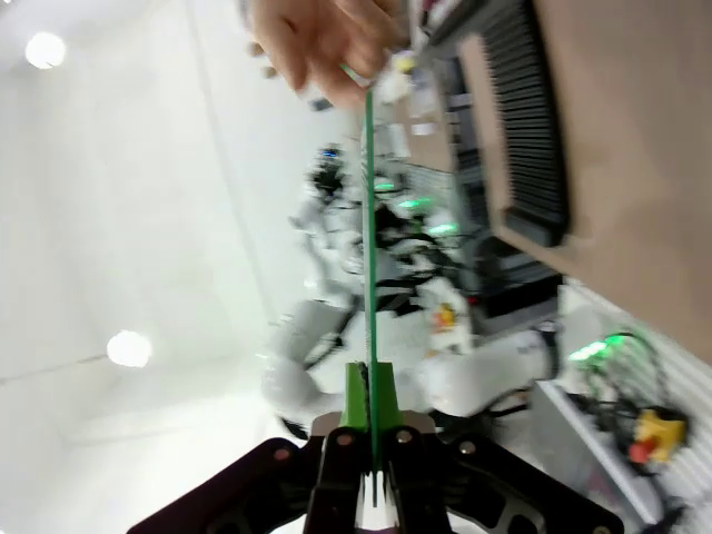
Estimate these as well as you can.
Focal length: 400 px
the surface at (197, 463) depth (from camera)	366.8 cm
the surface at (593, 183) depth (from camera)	46.2 cm
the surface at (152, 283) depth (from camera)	496.4 cm
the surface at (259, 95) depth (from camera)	457.1 cm
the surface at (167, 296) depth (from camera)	506.1 cm
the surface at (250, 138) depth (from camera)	471.1 cm
